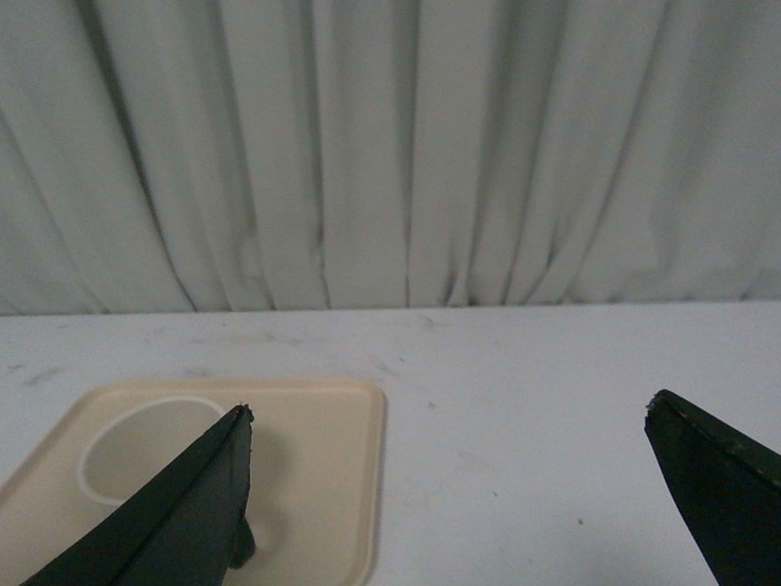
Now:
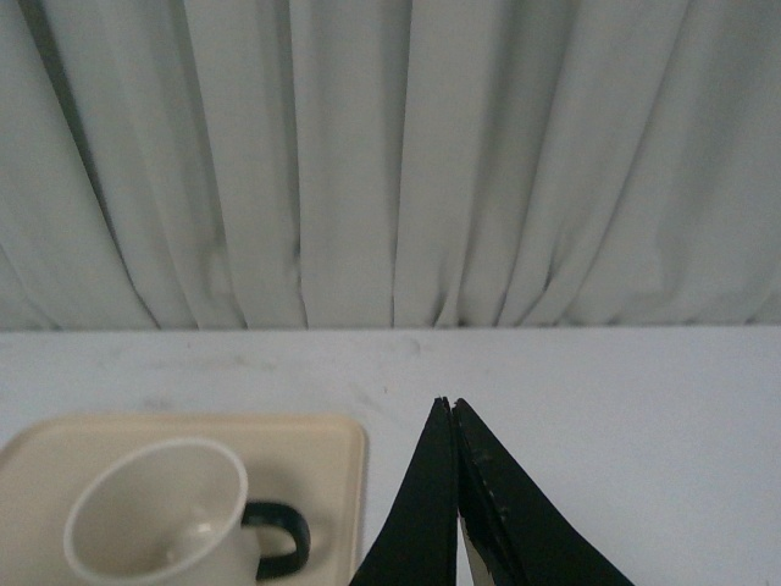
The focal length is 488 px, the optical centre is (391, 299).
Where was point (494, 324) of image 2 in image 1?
[502, 302]
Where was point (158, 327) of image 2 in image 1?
[195, 310]
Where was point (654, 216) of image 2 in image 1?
[646, 198]
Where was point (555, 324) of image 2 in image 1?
[559, 302]
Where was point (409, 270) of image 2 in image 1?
[421, 252]
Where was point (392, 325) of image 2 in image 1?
[407, 304]
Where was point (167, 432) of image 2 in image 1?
[209, 396]
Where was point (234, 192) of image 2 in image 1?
[265, 184]
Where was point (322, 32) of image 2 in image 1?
[341, 41]
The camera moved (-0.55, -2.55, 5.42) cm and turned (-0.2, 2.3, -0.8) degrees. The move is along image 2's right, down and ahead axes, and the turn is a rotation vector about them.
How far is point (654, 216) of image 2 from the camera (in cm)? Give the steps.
Same point in image 1: (646, 198)
Lens distortion: small
Corrected for the turn = (646, 198) rotated by (0.2, -2.3, 0.8) degrees = (623, 202)
Disparity in x = 623 - 654 = -31 px
Pixels from centre = 623 - 391 = 232 px
Depth = (focal length * move right - pixels from centre * move ahead) / disparity = (488 * (-0.55) - 232 * 5.42) / (-31) = (-268.4 - 1257.44) / (-31) = -1525.84 / (-31) = 49.2 cm
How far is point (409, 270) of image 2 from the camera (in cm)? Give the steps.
Same point in image 1: (421, 252)
Lens distortion: small
Corrected for the turn = (421, 252) rotated by (0.2, -2.3, 0.8) degrees = (402, 251)
Disparity in y = 251 - 270 = -19 px
Pixels from centre = 251 - 299 = -48 px
Depth = (focal length * move down - pixels from centre * move ahead) / disparity = (488 * (-2.55) - (-48) * 5.42) / (-19) = (-1244.4 - (-260.16)) / (-19) = -984.24 / (-19) = 51.8 cm
